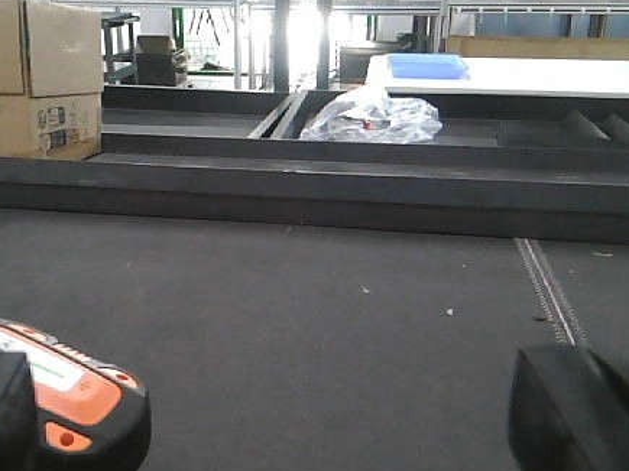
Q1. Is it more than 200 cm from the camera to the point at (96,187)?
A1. no

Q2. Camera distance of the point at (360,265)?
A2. 86.0 cm

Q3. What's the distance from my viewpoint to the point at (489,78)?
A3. 217.3 cm

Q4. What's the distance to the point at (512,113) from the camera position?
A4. 188.4 cm

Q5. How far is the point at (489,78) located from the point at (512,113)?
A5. 32.8 cm

